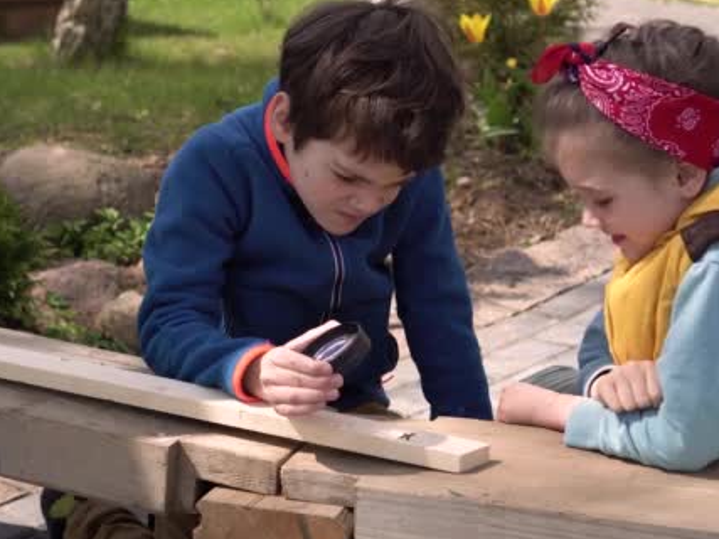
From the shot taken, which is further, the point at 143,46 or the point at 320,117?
the point at 143,46

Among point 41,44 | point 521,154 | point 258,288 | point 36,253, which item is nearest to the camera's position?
point 258,288

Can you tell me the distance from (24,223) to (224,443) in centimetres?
262

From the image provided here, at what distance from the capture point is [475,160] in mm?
6788

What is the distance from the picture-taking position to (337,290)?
3.00 m

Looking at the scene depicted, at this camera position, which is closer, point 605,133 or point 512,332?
point 605,133

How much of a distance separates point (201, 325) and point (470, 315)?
0.81 m

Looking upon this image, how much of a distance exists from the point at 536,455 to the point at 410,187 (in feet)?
2.89

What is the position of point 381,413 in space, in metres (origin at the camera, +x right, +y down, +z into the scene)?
(0.05, 0.30, 3.11)

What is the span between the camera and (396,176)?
2.64 m

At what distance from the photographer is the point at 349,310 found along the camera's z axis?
307 centimetres

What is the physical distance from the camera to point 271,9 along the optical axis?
43.6 ft

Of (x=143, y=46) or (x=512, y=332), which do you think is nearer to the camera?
(x=512, y=332)

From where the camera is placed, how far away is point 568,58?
245 cm

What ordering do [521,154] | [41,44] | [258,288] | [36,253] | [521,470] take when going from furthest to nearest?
[41,44] > [521,154] > [36,253] > [258,288] > [521,470]

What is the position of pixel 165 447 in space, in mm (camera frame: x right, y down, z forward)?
(-312, 286, 2398)

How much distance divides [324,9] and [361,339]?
2.42 ft

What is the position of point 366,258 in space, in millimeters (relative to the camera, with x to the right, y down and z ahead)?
(14, -22, 3033)

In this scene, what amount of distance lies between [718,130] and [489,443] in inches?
24.5

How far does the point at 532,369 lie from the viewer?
181 inches

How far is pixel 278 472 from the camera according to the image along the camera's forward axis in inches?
92.3

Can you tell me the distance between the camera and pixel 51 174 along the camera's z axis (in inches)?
235

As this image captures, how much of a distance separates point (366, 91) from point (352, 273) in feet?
1.63
